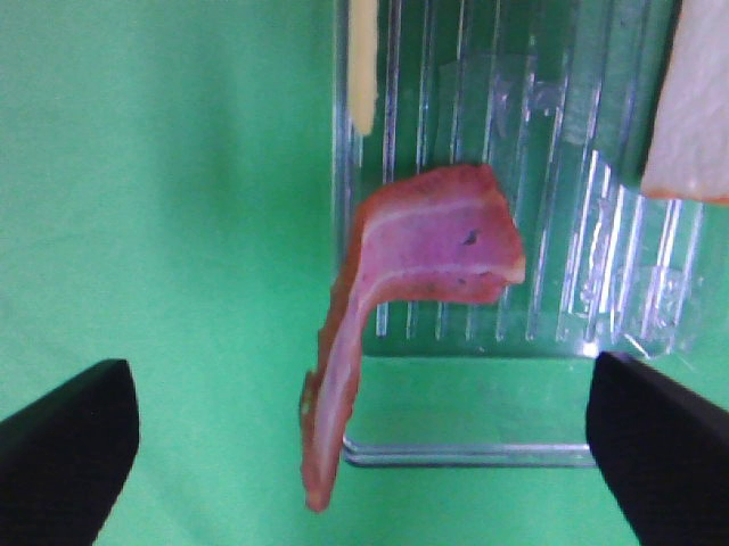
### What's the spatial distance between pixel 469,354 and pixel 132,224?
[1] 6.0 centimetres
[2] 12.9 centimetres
[2]

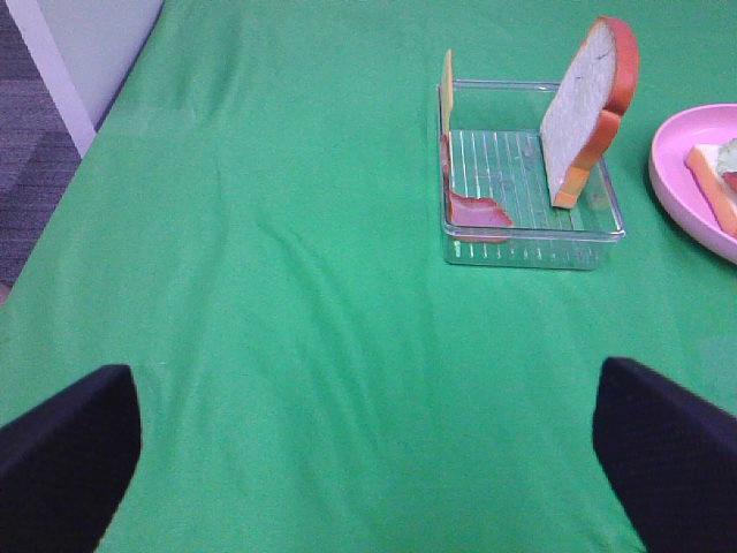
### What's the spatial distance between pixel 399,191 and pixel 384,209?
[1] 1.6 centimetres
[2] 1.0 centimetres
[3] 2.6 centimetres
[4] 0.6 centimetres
[3]

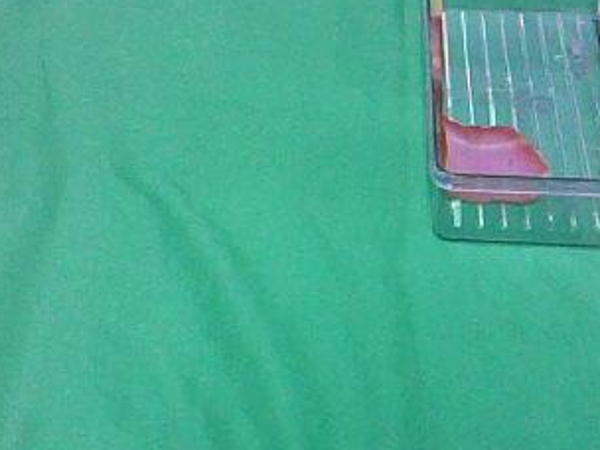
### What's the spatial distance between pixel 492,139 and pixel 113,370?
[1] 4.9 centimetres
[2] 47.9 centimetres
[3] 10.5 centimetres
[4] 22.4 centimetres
[4]

